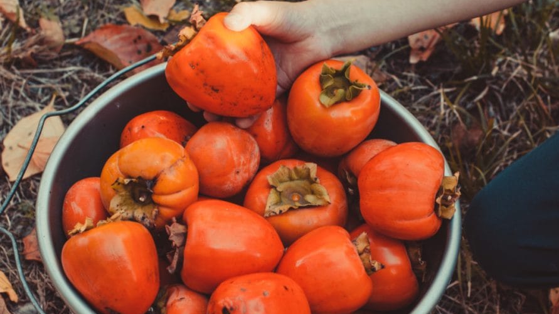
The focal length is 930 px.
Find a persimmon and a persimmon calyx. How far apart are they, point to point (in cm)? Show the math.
Persimmon: at (224, 69), depth ≈ 60.2 cm
Persimmon calyx: at (295, 189), depth ≈ 64.6 cm
Gap in the image plane ≈ 9.1 cm
Depth gap = 64.6 - 60.2 = 4.4 cm
Total distance = √(gap in the image plane² + depth gap²) = √(9.1² + 4.4²) = 10.1 cm
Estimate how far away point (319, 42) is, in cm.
69.3
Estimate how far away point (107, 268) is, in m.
0.564
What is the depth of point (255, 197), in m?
0.641
